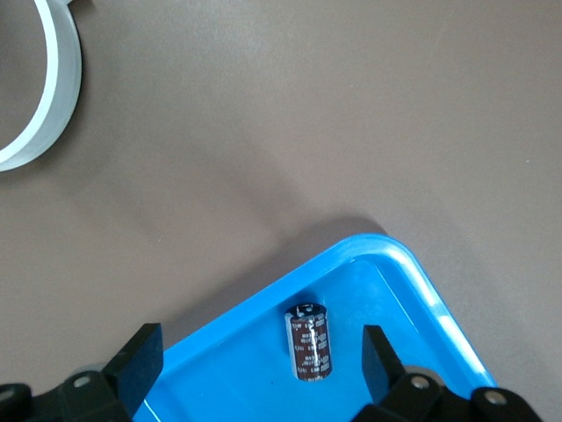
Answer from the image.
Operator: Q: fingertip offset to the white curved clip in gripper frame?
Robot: left by 15.2 cm; up by 11.8 cm; forward by 7.8 cm
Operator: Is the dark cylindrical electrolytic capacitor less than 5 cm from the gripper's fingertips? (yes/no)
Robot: no
